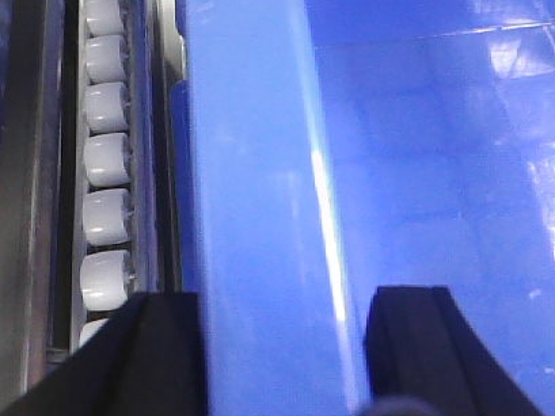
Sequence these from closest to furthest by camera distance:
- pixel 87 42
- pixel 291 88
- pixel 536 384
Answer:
pixel 291 88 → pixel 536 384 → pixel 87 42

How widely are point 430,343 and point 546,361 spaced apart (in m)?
0.20

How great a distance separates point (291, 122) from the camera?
0.346 ft

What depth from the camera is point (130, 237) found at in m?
0.38

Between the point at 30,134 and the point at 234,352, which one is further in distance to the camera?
the point at 30,134

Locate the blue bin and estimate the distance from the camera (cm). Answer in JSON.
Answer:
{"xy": [510, 179], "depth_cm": 29.1}

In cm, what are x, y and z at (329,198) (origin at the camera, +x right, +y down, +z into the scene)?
(0.8, -0.1, 10.1)

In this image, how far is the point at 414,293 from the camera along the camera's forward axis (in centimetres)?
10.5

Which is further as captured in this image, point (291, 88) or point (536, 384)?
point (536, 384)

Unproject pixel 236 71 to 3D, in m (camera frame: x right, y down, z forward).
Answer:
(-0.007, -0.023, 0.109)

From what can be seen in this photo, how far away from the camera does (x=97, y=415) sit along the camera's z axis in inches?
3.21

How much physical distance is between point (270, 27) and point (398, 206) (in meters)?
0.18

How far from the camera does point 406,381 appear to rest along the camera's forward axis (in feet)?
0.29

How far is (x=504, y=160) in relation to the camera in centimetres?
29.4

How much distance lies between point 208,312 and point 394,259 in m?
0.19

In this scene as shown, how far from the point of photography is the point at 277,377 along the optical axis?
0.09 metres

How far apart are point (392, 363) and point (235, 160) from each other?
37 millimetres

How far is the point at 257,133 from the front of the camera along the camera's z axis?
10.5 centimetres
